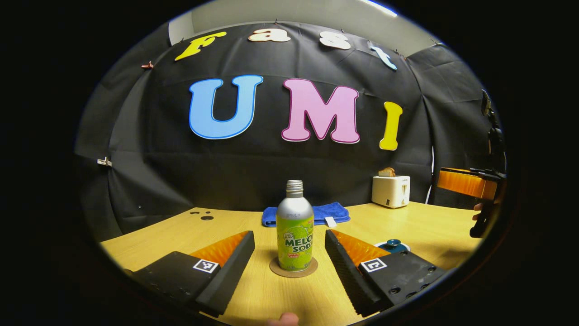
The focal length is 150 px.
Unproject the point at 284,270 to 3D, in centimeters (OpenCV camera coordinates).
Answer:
(-0.9, 21.9, 20.0)

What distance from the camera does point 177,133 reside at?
0.457 meters

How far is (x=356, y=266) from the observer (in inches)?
2.76

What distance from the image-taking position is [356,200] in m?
0.619

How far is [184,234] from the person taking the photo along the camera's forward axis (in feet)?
0.952

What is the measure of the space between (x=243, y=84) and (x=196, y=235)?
0.627 metres

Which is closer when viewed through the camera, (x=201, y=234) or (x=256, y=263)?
(x=256, y=263)

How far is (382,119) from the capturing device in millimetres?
602

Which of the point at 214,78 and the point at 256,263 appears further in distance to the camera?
the point at 214,78

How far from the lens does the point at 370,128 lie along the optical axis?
591 millimetres

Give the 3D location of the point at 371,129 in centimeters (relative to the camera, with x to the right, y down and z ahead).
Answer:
(38.7, -19.8, 59.2)

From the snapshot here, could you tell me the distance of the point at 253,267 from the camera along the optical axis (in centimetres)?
20.8

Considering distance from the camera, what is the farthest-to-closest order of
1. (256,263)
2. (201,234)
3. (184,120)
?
(184,120) > (201,234) > (256,263)

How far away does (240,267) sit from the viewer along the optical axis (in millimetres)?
88

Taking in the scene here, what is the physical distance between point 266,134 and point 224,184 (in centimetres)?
27.3

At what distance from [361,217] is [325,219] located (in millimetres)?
145

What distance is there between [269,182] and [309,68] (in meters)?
0.612

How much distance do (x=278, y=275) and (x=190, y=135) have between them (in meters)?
0.594

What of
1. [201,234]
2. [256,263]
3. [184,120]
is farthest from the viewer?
[184,120]

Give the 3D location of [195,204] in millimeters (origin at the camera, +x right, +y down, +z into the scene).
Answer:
(-416, 194, 518)

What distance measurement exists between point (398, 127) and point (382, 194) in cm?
43.2

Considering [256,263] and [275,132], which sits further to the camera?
[275,132]

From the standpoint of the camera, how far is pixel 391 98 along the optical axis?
1.983 ft
